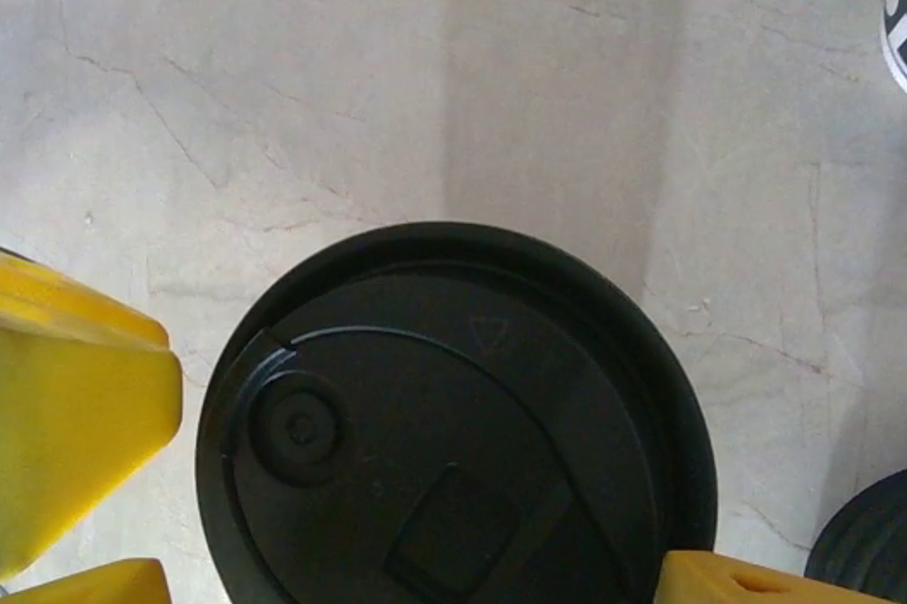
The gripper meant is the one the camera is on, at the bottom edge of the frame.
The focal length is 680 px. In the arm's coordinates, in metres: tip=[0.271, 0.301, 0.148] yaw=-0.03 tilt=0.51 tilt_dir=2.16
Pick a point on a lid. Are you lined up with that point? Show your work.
Lid: at (443, 475)
Spot straight below the gripper: (429, 569)
Gap right in the image ≈ 0.003 m
Gap up in the image ≈ 0.015 m
Image right, in the arm's axes = (cos(yaw), sin(yaw)) = (cos(-0.03), sin(-0.03)) = (1.000, -0.030)
Image up, in the arm's axes = (-sin(yaw), cos(yaw)) = (0.030, 1.000)
Move = gap right × image right + gap up × image up = 0.003 × (1.000, -0.030) + 0.015 × (0.030, 1.000) = (0.003, 0.015) m
Target = tip + move = (0.271, 0.301) + (0.003, 0.015) = (0.274, 0.316) m
Length of the move = √(0.003² + 0.015²) = 0.015 m
Lined up (within 0.02 m)? 0.015 < 0.02, so yes
